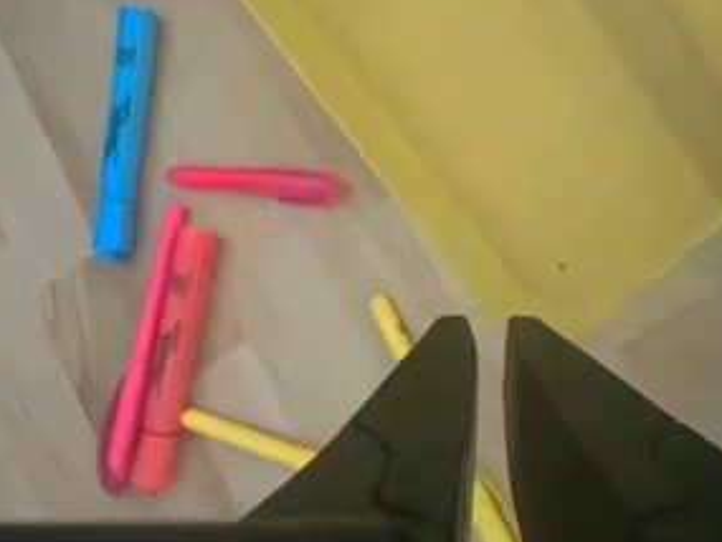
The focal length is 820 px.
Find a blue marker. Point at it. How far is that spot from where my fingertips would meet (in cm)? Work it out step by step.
Where the fingertips would meet: at (492, 351), depth ≈ 10.9 cm
Blue marker: at (135, 21), depth ≈ 38.5 cm
Ahead = object depth − fingertip depth = 38.5 − 10.9 = 27.6 cm
Right of the fingertips ≈ -14.1 cm
Down from the fingertips ≈ -10.8 cm
Distance = √(ahead² + right² + down²) = √(27.6² + (-14.1)² + (-10.8)²) = 32.8 cm
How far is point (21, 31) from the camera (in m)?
0.425
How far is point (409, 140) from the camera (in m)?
0.359
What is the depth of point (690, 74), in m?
0.327
